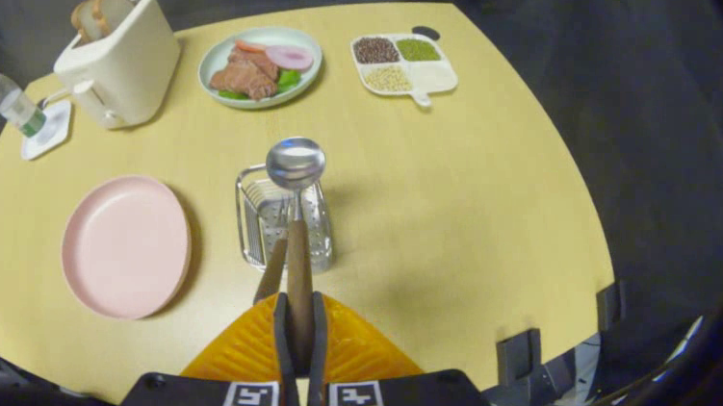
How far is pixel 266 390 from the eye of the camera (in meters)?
0.07

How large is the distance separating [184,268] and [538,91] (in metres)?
1.06

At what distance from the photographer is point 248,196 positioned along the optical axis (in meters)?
0.29

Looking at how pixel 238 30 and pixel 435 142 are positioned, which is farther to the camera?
pixel 238 30

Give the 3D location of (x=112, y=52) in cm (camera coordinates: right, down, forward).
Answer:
(-30.9, -21.7, 26.1)

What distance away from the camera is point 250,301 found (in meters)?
0.31

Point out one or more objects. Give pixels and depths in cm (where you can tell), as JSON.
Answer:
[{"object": "spoon", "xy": [296, 199]}, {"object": "wire cutlery holder", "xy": [258, 218]}, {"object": "table", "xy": [451, 199], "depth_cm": 37.5}, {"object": "fork", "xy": [271, 271]}]

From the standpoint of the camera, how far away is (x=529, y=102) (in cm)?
46.3

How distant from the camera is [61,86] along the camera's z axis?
16.75 inches

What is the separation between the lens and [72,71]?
0.24 metres

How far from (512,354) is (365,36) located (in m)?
0.58

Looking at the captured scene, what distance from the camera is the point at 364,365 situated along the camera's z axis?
0.09 metres

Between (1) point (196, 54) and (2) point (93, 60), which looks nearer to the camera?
(2) point (93, 60)

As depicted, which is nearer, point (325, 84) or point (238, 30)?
point (325, 84)

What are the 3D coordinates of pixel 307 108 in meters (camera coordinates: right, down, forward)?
(-0.074, -0.154, 0.424)

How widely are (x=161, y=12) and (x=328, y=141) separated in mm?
409

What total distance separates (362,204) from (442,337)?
0.644ft

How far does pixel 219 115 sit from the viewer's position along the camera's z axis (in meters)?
0.41
